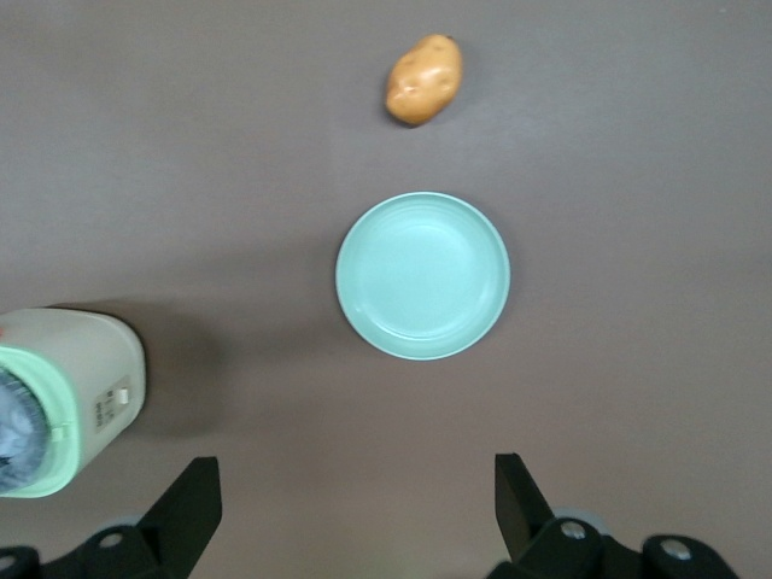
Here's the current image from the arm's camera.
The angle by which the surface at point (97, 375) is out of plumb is 5 deg.
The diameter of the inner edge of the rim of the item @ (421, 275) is 186 millimeters.
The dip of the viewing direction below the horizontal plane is 77 deg.
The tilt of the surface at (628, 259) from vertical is 90 deg.
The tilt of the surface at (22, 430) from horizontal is 5 deg.
